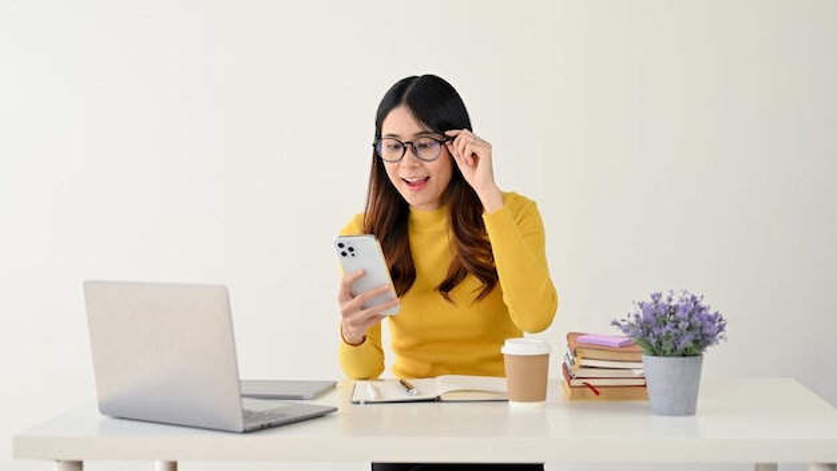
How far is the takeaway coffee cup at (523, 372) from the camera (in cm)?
188.6
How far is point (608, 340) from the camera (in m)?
2.031
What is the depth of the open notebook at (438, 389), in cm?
201.4
